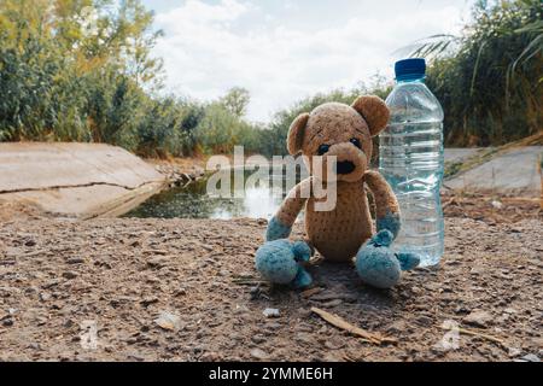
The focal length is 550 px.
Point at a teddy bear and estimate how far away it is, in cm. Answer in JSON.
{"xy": [350, 202], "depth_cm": 50.1}
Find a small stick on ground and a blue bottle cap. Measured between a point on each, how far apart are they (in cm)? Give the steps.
Small stick on ground: pixel (351, 328), depth: about 42.7 cm
Blue bottle cap: pixel (410, 69), depth: about 53.3 cm
Gap across the image: about 23.9 cm
Depth gap = 53.3 - 42.7 = 10.6 cm
Distance = sqrt(gap across the image^2 + depth gap^2) = sqrt(23.9^2 + 10.6^2) = 26.1 cm
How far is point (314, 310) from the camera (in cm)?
44.7
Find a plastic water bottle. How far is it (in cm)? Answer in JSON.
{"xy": [415, 161], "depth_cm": 69.3}
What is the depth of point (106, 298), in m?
0.482
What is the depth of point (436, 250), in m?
0.602
